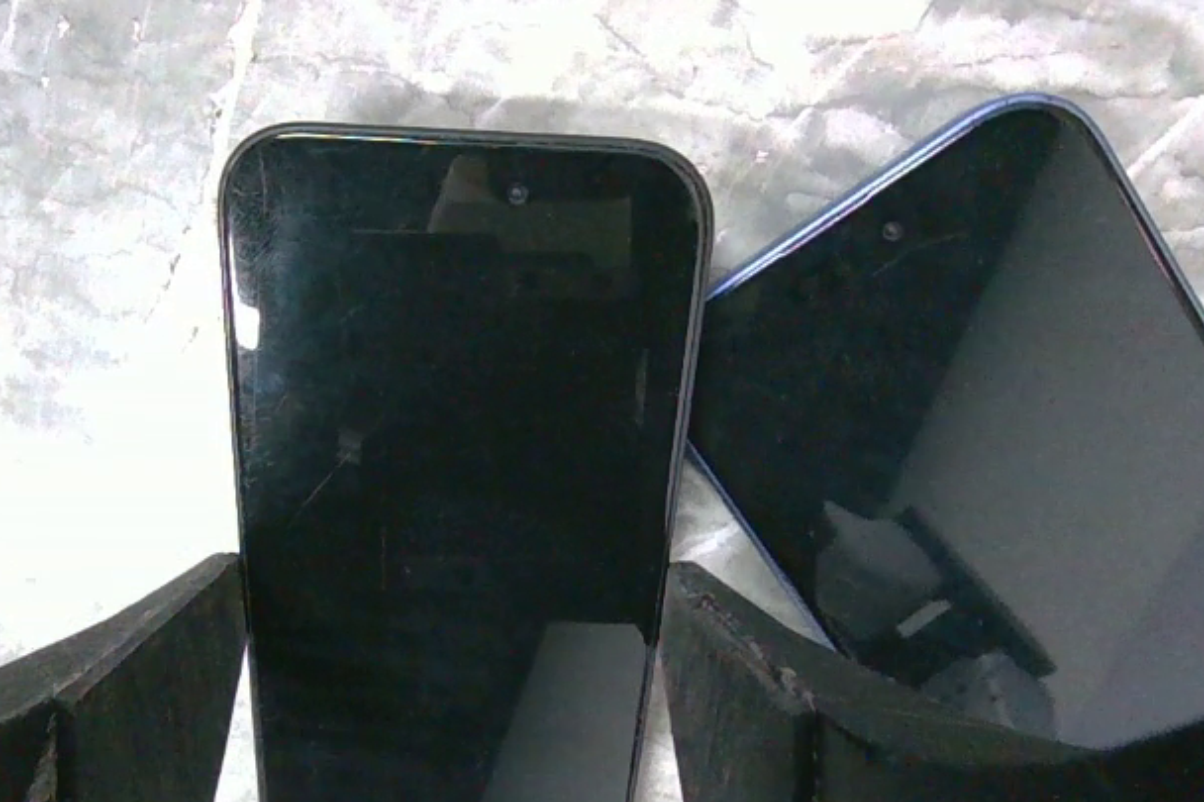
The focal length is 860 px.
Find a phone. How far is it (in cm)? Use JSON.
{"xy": [468, 266], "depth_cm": 12.4}
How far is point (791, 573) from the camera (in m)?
0.15
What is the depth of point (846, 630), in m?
0.15
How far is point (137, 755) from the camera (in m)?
0.10
